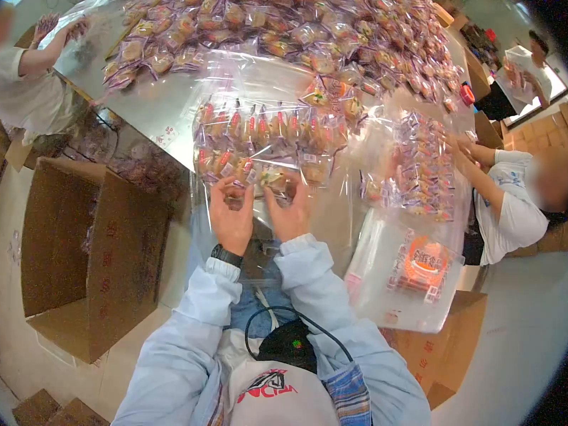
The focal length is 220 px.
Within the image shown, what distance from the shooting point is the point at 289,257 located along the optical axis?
38.9 centimetres

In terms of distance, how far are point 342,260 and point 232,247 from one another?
0.259m

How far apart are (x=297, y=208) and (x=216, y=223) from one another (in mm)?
152

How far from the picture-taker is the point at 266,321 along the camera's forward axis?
0.456 metres

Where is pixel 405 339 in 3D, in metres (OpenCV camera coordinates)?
(0.557, 0.560, 0.746)

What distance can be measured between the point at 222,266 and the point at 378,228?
0.356 meters

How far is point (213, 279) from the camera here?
327mm

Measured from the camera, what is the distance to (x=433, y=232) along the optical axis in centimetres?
53.2

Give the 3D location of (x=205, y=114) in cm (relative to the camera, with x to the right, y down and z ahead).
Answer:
(-15.3, -19.7, 38.5)

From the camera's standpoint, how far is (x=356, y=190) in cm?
51.1

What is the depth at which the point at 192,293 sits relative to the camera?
1.049 feet

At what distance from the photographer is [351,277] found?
18.03 inches

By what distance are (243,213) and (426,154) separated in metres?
0.517

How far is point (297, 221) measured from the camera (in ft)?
1.351

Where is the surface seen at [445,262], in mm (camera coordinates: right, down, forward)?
(485, 146, 508)

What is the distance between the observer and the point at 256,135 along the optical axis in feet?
1.378

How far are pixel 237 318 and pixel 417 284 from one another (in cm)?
47.0
